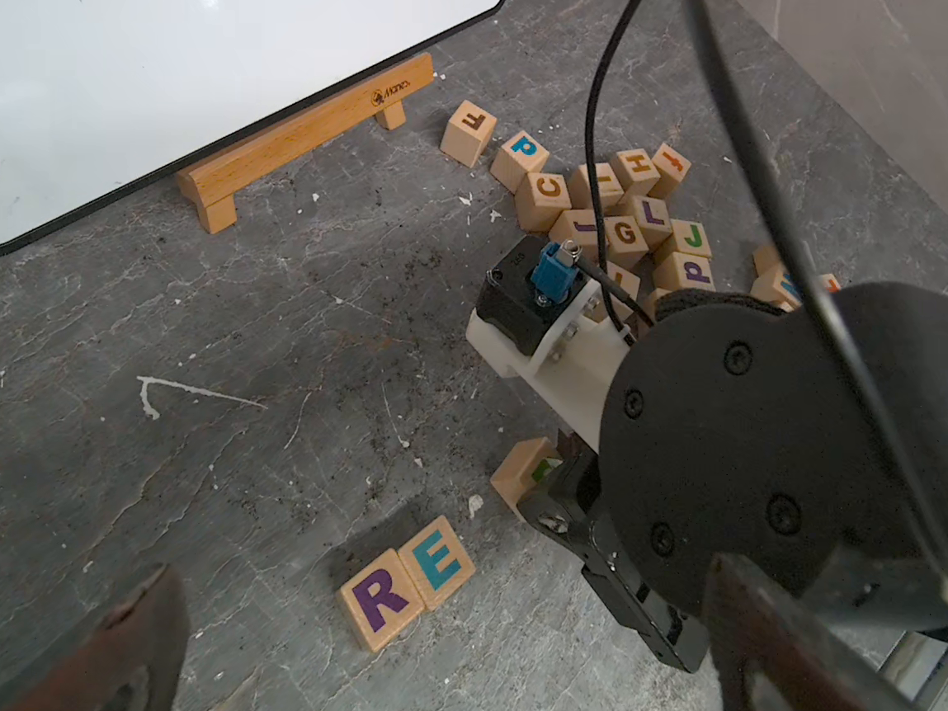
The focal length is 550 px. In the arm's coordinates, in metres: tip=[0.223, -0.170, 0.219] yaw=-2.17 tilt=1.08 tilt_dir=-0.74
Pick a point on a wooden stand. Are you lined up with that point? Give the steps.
Wooden stand: pixel (290, 139)
Where the gripper would land, going straight down: (336, 656)
Gap right in the picture ≈ -0.059 m
Gap up in the picture ≈ 0.246 m
Picture right, in the arm's axes = (cos(yaw), sin(yaw)) = (cos(-2.17), sin(-2.17)) = (-0.564, -0.826)
Picture up, in the arm's axes = (-sin(yaw), cos(yaw)) = (0.826, -0.564)
Move = gap right × picture right + gap up × picture up = -0.059 × (-0.564, -0.826) + 0.246 × (0.826, -0.564) = (0.236, -0.090) m
New position = tip + move = (0.223, -0.170) + (0.236, -0.090) = (0.459, -0.260) m
Distance to move = √(0.236² + (-0.090)²) = 0.253 m
Lined up (within 0.02 m)? 0.253 ≥ 0.02, so no
